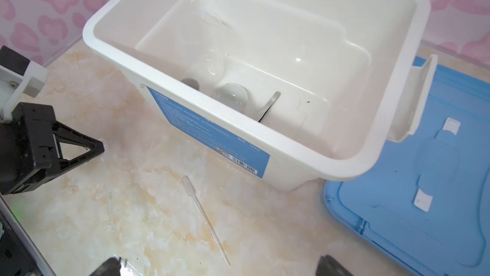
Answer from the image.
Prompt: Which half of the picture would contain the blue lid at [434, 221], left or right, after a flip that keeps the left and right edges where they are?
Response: right

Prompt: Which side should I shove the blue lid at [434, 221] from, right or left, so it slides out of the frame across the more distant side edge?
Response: right

